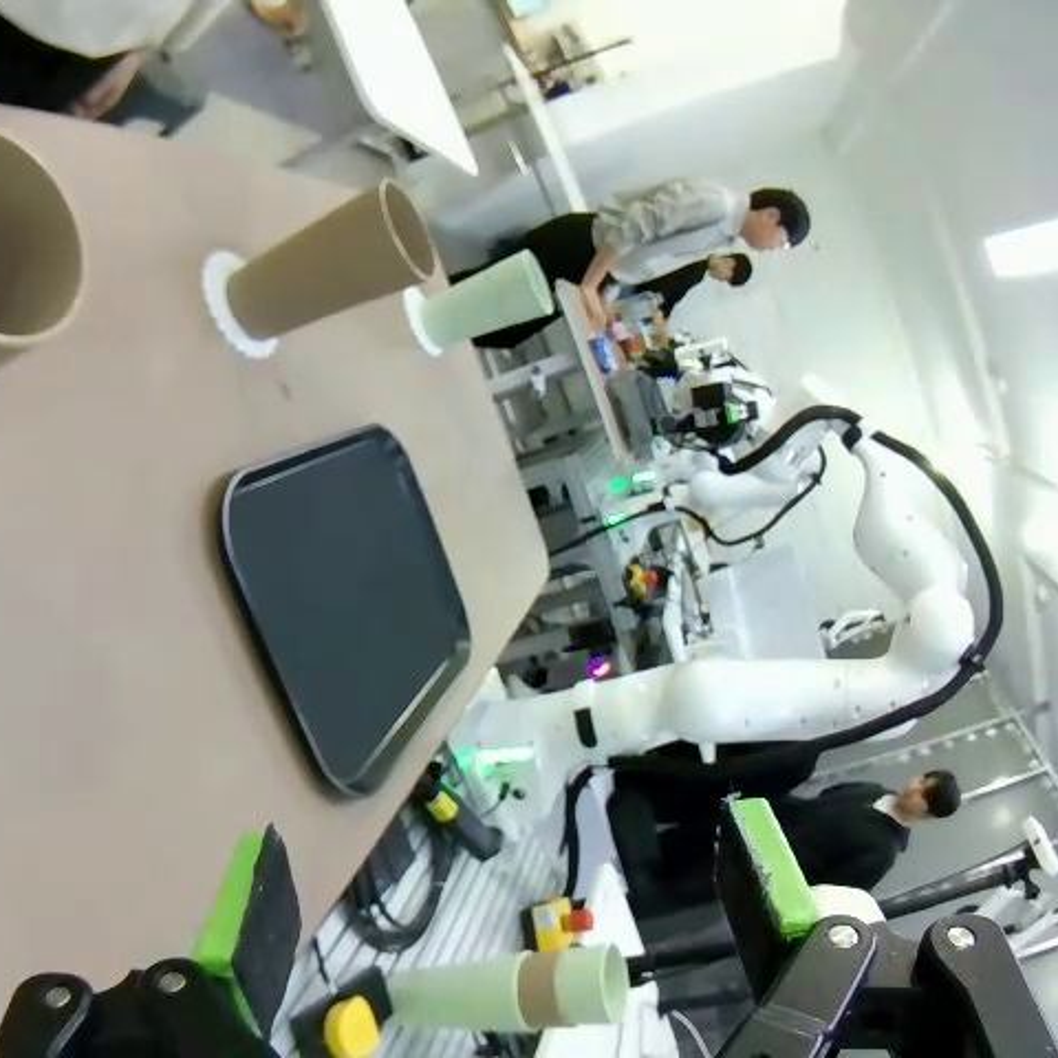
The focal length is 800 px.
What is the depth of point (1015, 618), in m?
3.70
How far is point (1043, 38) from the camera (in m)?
1.86
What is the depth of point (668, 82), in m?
3.49
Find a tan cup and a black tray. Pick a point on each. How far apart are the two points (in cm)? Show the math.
Tan cup: pixel (366, 252), depth ≈ 56.2 cm
Black tray: pixel (333, 549), depth ≈ 66.9 cm
Offset in the image plane ≈ 22.3 cm
Depth offset = 66.9 - 56.2 = 10.7 cm
Distance = sqrt(offset in the image plane^2 + depth offset^2) = sqrt(22.3^2 + 10.7^2) = 24.7 cm
